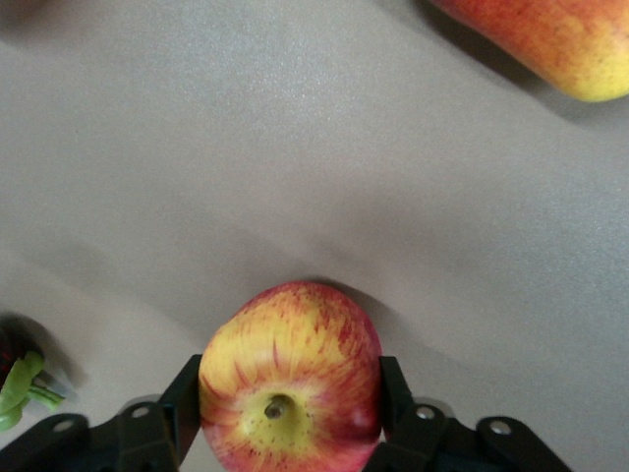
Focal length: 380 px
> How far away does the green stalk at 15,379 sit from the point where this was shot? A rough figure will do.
19 cm.
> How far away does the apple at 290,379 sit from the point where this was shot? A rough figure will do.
12 cm.
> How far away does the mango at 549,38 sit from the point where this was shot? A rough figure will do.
11 cm.
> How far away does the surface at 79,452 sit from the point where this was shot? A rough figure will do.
10 cm.
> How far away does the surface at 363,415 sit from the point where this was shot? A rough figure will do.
13 cm.
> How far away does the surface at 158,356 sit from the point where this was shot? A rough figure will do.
20 cm.
